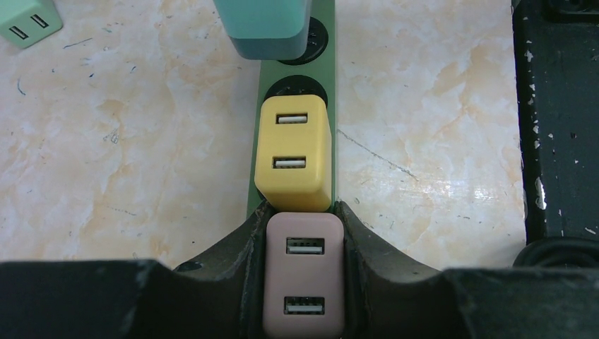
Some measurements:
Sliding the yellow plug at column 294, row 176 over to the green plug at column 30, row 18 would move it in the image in this vertical direction: up.
From the camera's view, the green plug at column 30, row 18 is located, with respect to the hand, on the left.
Sliding the yellow plug at column 294, row 176 over to the green power strip at column 318, row 68 would move it in the image in this vertical direction: up.
If the robot picked up the green plug at column 30, row 18, it would carry it to the green power strip at column 318, row 68 by moving it to the right in the frame.
From the camera's view, relative to the green plug at column 30, row 18, the yellow plug at column 294, row 176 is on the right.
Pushing the green power strip at column 318, row 68 to the yellow plug at column 294, row 176 moves it, in depth from the camera, closer
the depth move for the green plug at column 30, row 18 to reach the yellow plug at column 294, row 176, relative to the camera, is closer
